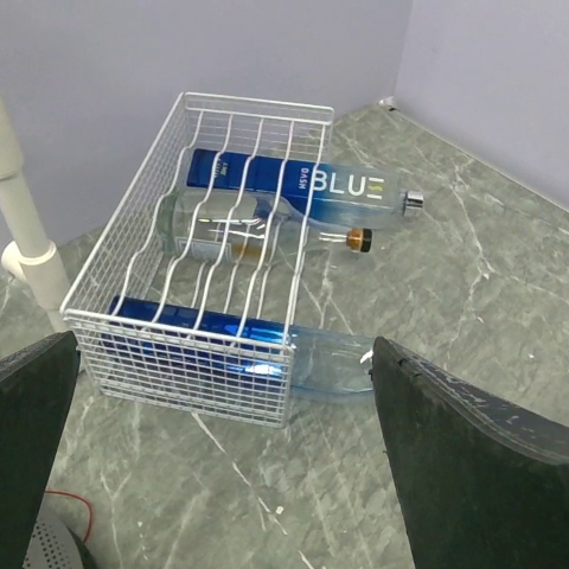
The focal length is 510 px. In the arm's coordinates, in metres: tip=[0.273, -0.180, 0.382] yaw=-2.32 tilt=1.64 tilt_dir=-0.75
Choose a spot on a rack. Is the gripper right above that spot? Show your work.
Rack: pixel (139, 352)
Where the gripper would land: below the picture
Gap right in the picture ≈ -0.094 m
Gap up in the picture ≈ 0.187 m
Picture right, in the arm's axes = (cos(yaw), sin(yaw)) = (cos(-2.32), sin(-2.32)) = (-0.681, -0.732)
Picture up, in the arm's axes = (-sin(yaw), cos(yaw)) = (0.732, -0.681)
Move = gap right × picture right + gap up × picture up = -0.094 × (-0.681, -0.732) + 0.187 × (0.732, -0.681) = (0.201, -0.059) m
Goal = tip + move = (0.273, -0.180) + (0.201, -0.059) = (0.474, -0.239) m
Distance to move = √(0.201² + (-0.059)²) = 0.209 m
Lined up (within 0.02 m)? 0.209 ≥ 0.02, so no
